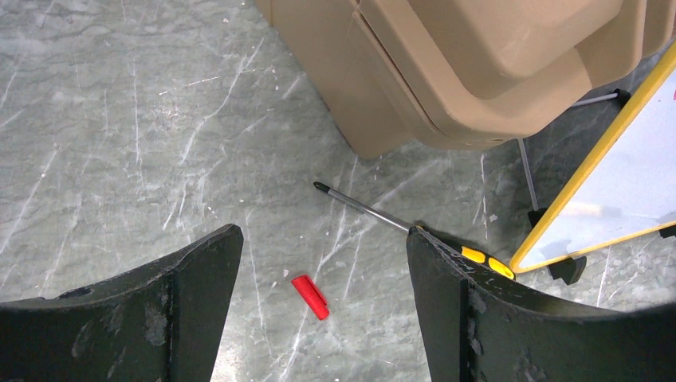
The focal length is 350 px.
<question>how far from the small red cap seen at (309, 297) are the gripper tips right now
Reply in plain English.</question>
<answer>About 15.4 centimeters from the small red cap seen at (309, 297).</answer>
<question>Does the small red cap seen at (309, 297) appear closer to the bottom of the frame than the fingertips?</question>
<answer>Yes.</answer>
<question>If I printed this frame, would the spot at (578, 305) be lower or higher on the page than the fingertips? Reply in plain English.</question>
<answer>The spot at (578, 305) is lower in the frame.</answer>
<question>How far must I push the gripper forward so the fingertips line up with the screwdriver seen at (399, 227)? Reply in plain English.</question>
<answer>Estimated 9.3 centimeters.</answer>
